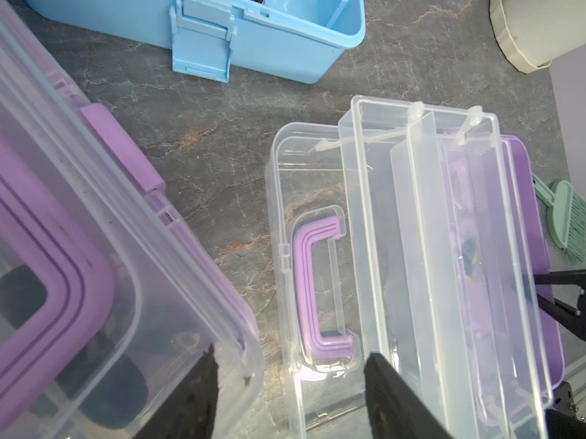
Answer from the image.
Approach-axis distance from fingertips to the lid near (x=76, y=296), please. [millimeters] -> 7 mm.
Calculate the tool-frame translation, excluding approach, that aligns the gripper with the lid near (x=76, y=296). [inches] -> Left 2.9 in, up 1.0 in.
